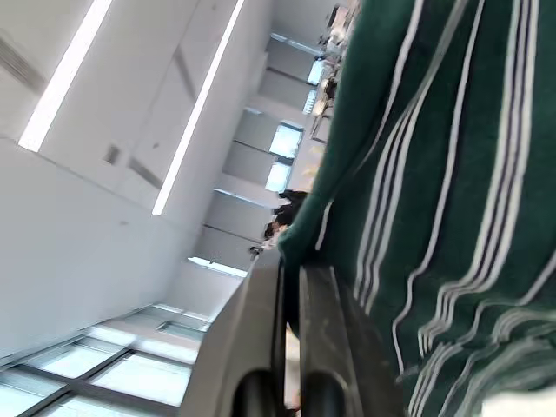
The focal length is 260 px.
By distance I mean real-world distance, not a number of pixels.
> Work out how far the spot at 412,261 is from the spot at 349,298. Tell me briefly.
Looks like 1.9 inches.
> What's the distance to the spot at 294,271 from the camera position? Tell me briefly.
Maybe 3.3 inches.
> Need to know if the spot at 349,298 is further from the camera than the spot at 412,261.
no
> Of the spot at 361,315 and the spot at 389,199, which lies nearer to the camera? Tell me briefly.
It looks like the spot at 361,315 is nearer.
> please estimate depth for the spot at 314,231
Tell me briefly.
It's 3.3 inches away.
> What is the distance between the camera and the spot at 527,296? Tell me briefly.
Estimated at 3.9 inches.
